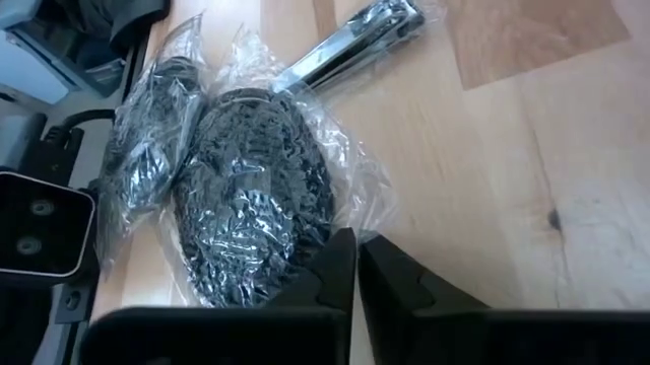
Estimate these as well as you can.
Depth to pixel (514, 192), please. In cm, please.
9.0 centimetres

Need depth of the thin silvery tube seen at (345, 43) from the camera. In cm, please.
12.7 centimetres

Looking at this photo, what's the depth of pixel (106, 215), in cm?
16.1 centimetres

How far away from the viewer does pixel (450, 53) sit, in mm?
112 millimetres

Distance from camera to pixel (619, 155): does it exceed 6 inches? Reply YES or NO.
NO

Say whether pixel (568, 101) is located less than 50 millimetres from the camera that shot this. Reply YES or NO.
NO

